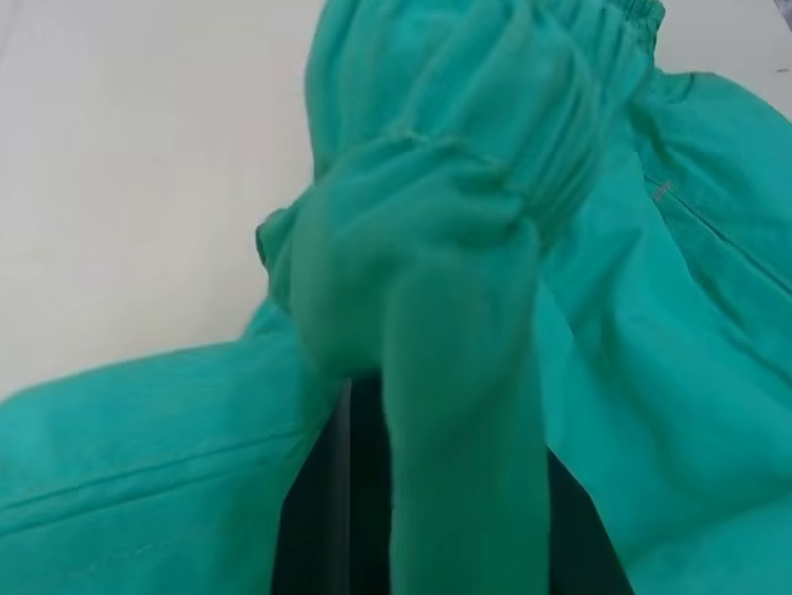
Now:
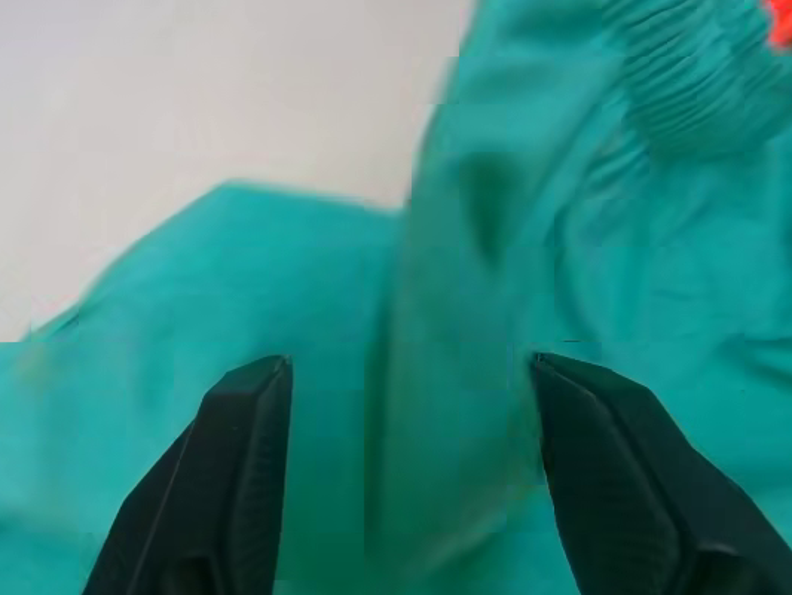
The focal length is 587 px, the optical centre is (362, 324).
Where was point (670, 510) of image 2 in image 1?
on the gripper
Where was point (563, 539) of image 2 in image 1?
on the gripper
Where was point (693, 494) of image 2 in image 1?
on the gripper
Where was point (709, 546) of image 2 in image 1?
on the gripper
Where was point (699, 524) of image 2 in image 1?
on the gripper
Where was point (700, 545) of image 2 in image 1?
on the gripper
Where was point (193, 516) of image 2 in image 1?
on the gripper
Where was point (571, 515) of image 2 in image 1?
on the gripper
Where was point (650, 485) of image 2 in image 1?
on the gripper
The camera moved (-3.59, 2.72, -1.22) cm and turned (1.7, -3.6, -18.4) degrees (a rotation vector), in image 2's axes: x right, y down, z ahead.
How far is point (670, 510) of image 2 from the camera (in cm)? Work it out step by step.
Match in image 1: it moves with the camera, so can't triangulate
Estimated depth ≈ 6.2 cm
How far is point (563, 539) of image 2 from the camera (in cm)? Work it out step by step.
Match in image 1: it moves with the camera, so can't triangulate
Estimated depth ≈ 8.7 cm
